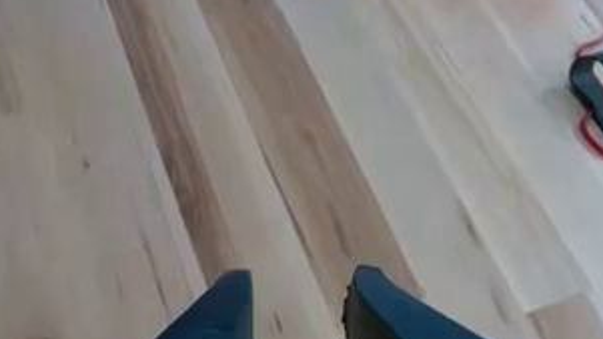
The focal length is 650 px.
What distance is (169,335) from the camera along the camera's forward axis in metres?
0.07

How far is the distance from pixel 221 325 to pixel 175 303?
159 millimetres

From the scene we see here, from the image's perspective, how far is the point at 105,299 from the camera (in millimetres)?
221

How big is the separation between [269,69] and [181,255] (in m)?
0.11

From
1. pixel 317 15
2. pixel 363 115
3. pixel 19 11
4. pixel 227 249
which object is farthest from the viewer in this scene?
pixel 317 15

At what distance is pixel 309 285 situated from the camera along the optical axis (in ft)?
0.83

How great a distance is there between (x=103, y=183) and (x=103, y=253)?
30mm

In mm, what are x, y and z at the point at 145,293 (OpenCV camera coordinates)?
(-56, 44, 228)

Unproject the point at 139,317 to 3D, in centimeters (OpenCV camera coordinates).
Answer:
(-5.7, 5.2, 22.2)

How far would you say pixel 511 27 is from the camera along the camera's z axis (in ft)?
1.30

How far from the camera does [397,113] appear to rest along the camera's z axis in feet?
1.06

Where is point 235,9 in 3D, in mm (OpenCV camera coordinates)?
(-34, -80, 323)

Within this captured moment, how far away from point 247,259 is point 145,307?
0.04 meters

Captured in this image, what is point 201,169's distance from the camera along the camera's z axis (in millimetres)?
265

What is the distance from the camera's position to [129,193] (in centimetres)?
24.7

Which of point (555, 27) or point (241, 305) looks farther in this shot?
point (555, 27)

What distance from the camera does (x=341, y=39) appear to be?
0.34 m

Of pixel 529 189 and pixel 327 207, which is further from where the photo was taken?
pixel 529 189

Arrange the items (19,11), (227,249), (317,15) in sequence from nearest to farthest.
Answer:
(227,249) → (19,11) → (317,15)

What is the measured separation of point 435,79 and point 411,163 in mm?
61

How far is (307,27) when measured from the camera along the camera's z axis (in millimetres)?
335

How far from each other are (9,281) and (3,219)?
0.02 m
